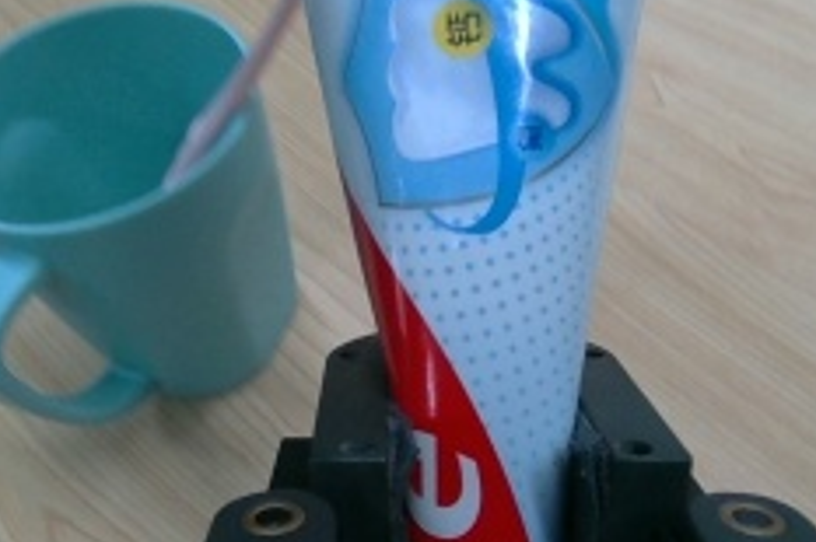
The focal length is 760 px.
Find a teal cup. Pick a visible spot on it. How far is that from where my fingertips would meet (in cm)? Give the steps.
Where the fingertips would meet: at (458, 396), depth ~ 11.2 cm
Teal cup: at (155, 260), depth ~ 19.2 cm
Ahead = object depth - fingertip depth = 19.2 - 11.2 = 8.0 cm
Right of the fingertips ~ -7.0 cm
Down from the fingertips ~ -3.0 cm
Total distance = sqrt(ahead**2 + right**2 + down**2) = sqrt(8.0**2 + (-7.0)**2 + (-3.0)**2) = 11.0 cm
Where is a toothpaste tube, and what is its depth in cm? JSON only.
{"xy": [474, 29], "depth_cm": 6.6}
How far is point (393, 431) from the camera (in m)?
0.08
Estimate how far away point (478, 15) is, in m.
0.07
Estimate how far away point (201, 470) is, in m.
0.25
